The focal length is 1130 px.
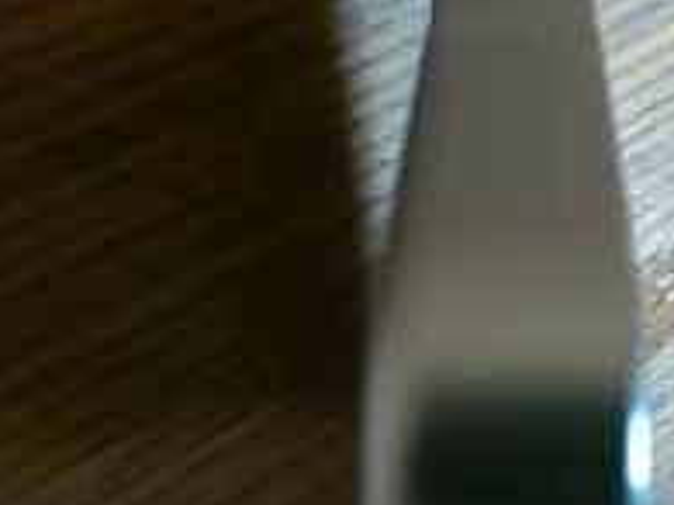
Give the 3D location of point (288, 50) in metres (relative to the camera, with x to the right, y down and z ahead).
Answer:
(-0.003, -0.016, 0.094)

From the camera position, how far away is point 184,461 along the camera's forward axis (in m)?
0.102

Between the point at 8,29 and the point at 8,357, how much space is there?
24mm

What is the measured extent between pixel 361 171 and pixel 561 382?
0.062 m

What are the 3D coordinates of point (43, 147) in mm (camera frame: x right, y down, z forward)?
(-20, -7, 85)

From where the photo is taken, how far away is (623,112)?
123mm

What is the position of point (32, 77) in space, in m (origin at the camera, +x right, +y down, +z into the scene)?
(-0.020, -0.012, 0.083)

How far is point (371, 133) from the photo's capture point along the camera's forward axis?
102 millimetres

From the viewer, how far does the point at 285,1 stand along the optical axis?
93mm

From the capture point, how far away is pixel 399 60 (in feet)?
0.334

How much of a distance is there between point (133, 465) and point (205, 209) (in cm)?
2.3

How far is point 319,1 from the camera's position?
3.71 inches

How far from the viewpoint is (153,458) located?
10.0 centimetres

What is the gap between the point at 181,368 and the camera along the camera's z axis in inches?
3.88

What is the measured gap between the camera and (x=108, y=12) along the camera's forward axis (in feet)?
0.277
